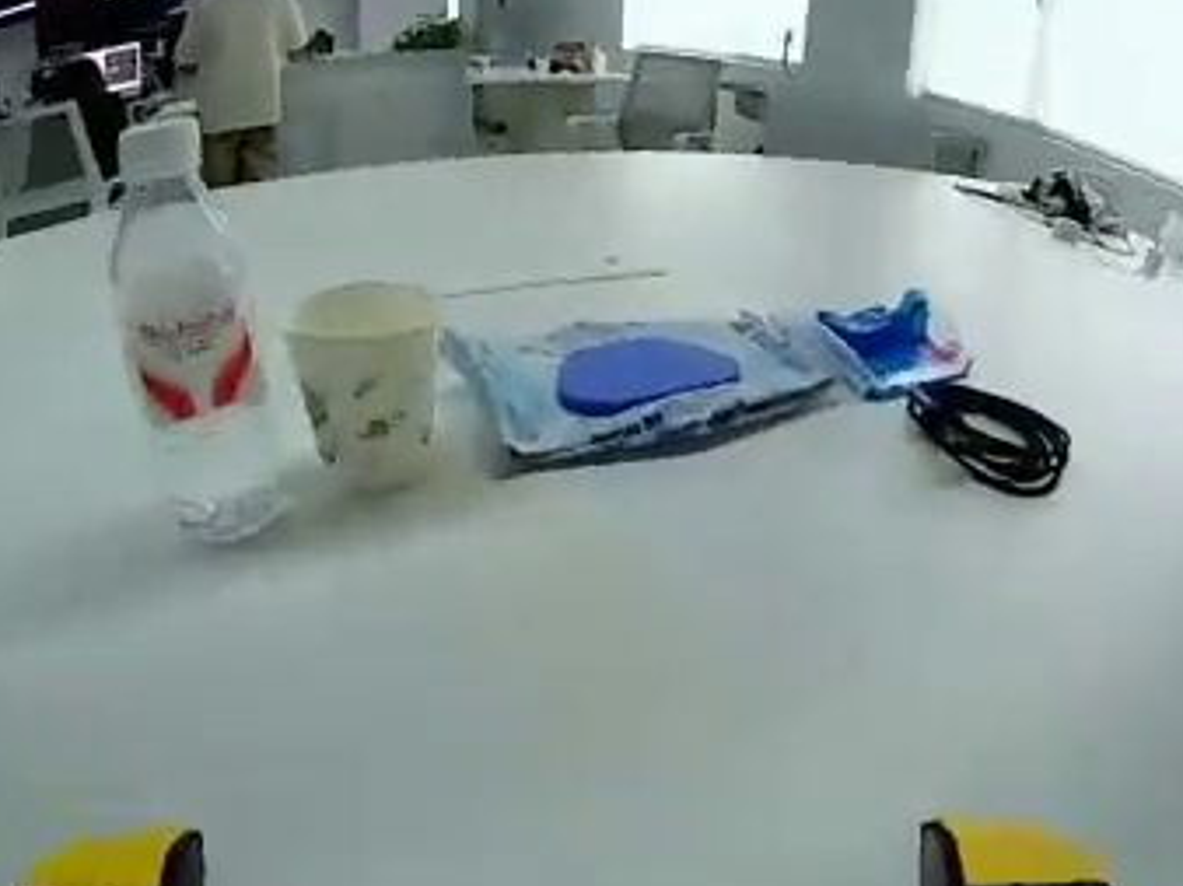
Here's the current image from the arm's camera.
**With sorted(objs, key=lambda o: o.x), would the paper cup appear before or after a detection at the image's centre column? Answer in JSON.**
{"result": "before"}

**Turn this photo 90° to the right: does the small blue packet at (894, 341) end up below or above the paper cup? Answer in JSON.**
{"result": "below"}

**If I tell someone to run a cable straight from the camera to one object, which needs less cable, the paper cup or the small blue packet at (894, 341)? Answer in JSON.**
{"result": "the paper cup"}

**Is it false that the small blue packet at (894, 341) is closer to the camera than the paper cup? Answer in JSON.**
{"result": "yes"}

